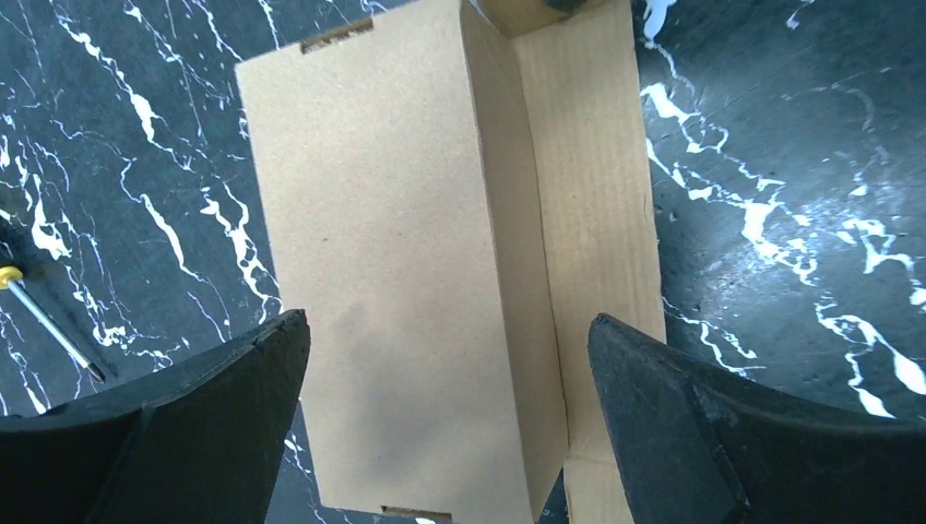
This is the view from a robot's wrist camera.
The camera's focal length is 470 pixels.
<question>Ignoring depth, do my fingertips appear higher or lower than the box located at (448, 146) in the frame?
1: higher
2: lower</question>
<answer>2</answer>
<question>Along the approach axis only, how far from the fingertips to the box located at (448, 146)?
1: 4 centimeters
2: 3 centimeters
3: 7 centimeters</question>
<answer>1</answer>
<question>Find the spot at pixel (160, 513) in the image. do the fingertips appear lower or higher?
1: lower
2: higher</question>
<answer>2</answer>
